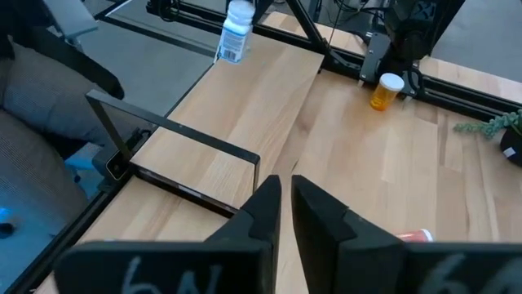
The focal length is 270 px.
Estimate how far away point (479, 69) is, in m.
2.02
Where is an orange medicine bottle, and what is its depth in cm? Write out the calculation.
Location: (390, 86)
Edge pixels: (377, 85), (393, 98)
Apparent size = sqrt((393 - 377)^2 + (98 - 85)^2) = 21 px
Physical size: about 4.1 cm
Depth = focal length * physical size / apparent size = 270 * 4.1 / 21 = 52.7 cm
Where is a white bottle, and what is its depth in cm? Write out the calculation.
Location: (234, 33)
Edge pixels: (222, 28), (248, 34)
Apparent size = sqrt((248 - 222)^2 + (34 - 28)^2) = 27 px
Physical size: about 4.0 cm
Depth = focal length * physical size / apparent size = 270 * 4.0 / 27 = 40.0 cm
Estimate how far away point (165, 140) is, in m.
0.42
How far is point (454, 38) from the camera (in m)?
2.27
